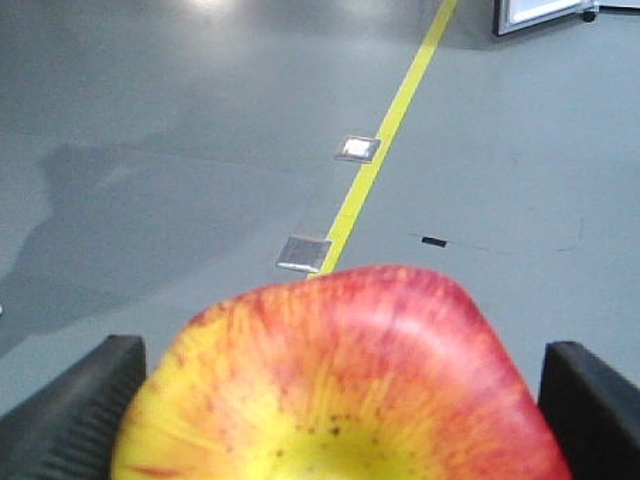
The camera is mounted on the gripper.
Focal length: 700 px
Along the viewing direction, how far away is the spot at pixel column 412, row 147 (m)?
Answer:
The spot at pixel column 412, row 147 sits 2.036 m from the camera.
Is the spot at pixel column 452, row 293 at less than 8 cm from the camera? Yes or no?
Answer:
No.
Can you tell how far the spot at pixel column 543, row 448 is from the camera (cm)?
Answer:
The range from the camera to the spot at pixel column 543, row 448 is 9.8 cm.
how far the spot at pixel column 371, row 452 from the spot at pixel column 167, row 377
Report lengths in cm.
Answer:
Measured in 3D, the distance from the spot at pixel column 371, row 452 to the spot at pixel column 167, row 377 is 3.1 cm.
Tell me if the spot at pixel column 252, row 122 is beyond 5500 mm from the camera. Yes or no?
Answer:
No.
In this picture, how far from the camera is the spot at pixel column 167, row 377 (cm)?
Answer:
The camera sees the spot at pixel column 167, row 377 at a depth of 10.3 cm.
